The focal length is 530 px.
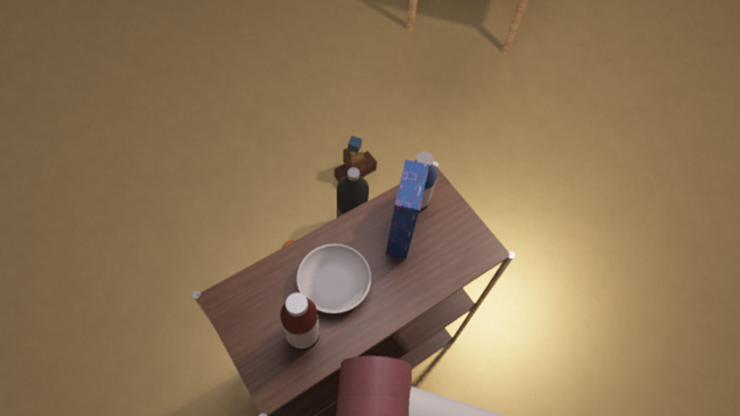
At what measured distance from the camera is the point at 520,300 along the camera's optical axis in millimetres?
1543

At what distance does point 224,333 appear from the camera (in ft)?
2.88

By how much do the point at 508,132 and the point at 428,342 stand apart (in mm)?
812

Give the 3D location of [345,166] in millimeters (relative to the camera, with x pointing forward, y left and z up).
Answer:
(1686, 78, 131)

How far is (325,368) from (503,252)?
0.38 metres

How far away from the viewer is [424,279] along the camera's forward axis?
3.095ft

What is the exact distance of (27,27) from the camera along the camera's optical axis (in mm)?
1970

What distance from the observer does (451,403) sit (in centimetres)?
78.0

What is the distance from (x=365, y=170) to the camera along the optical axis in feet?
5.57

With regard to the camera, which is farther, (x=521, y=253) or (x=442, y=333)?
(x=521, y=253)

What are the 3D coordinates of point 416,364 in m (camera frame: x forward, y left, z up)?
(1.426, -0.124, -0.421)

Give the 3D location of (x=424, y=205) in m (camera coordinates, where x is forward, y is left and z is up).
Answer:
(0.994, -0.102, 0.004)

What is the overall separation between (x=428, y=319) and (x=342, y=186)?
0.42 m

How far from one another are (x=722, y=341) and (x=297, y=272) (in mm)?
1308

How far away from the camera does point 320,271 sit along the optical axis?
936mm

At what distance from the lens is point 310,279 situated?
0.92 metres

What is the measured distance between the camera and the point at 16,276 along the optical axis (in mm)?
1504

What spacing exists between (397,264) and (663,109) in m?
1.50

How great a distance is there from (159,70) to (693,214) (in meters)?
1.88
